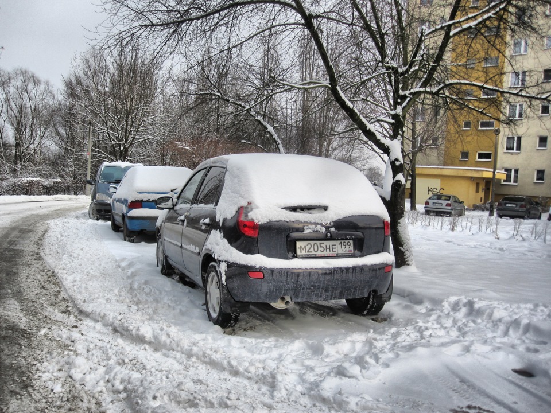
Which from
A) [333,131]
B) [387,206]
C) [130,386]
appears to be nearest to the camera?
[130,386]

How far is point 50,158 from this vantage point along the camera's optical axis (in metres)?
48.4

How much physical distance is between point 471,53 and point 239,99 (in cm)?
443

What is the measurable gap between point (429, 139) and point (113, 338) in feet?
80.6

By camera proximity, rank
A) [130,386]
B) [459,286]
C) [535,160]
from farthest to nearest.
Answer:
[535,160] → [459,286] → [130,386]

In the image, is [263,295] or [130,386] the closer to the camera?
[130,386]

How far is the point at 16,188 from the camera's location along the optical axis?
29.7 m

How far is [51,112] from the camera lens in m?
49.7

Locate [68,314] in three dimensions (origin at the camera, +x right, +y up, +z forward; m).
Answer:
(-2.09, -1.08, 4.48)

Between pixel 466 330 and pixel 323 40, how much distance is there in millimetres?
4849

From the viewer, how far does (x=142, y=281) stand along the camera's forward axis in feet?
19.2

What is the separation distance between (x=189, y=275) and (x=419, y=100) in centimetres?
529

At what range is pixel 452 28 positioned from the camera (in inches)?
283

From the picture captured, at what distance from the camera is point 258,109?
9766 millimetres

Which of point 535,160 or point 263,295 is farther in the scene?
point 535,160

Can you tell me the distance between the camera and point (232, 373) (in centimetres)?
321

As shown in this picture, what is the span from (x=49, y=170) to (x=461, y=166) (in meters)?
39.1

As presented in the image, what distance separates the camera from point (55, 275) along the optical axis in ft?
20.3

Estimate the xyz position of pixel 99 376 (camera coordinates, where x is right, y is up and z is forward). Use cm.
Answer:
(-122, -118, 309)

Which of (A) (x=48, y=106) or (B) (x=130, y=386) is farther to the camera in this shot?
(A) (x=48, y=106)

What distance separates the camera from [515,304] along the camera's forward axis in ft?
15.0

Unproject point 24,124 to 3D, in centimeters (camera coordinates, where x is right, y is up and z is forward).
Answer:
(-2844, 928, 5047)

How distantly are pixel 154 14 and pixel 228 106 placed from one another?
11.9 feet
